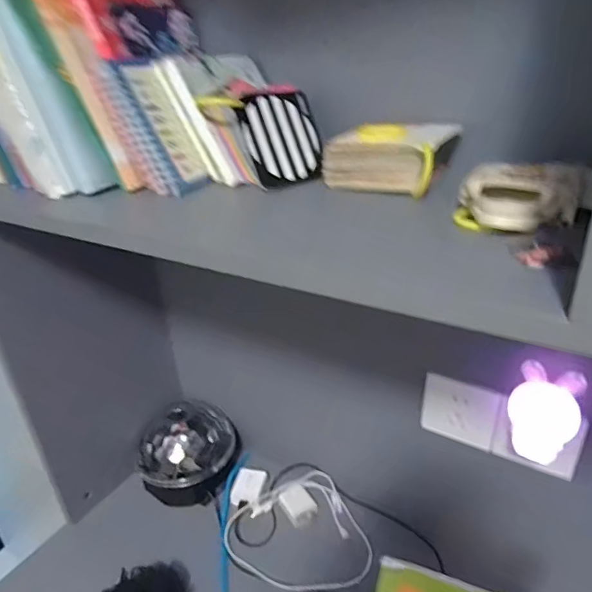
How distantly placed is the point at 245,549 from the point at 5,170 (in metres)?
0.578

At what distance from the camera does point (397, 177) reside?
1.318ft

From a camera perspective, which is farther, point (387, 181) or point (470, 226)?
point (387, 181)

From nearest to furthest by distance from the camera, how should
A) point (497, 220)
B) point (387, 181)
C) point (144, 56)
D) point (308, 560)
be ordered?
point (497, 220)
point (387, 181)
point (144, 56)
point (308, 560)

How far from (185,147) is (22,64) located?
15.1 cm

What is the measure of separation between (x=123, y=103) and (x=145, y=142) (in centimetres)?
3.6

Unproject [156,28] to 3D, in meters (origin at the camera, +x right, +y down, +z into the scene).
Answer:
(-0.142, -0.272, 0.487)

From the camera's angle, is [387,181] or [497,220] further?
[387,181]

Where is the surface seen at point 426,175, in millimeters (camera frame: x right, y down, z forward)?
(99, -92, 365)

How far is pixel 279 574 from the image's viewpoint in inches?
25.79

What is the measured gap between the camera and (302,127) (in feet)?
1.491

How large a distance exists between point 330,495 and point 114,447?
0.362 metres

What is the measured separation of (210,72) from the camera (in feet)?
1.503

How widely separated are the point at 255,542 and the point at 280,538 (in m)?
0.036

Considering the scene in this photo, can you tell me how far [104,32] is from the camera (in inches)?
16.95

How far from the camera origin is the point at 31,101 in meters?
0.426

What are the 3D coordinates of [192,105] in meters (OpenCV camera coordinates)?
(-0.094, -0.172, 0.430)

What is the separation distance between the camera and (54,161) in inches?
17.36

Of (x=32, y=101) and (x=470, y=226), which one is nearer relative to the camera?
(x=470, y=226)

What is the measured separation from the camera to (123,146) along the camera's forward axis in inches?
17.18

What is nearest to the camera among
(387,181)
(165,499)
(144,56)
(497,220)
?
(497,220)

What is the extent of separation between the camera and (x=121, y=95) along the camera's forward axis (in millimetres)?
408

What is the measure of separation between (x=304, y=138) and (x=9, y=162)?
29.1 centimetres
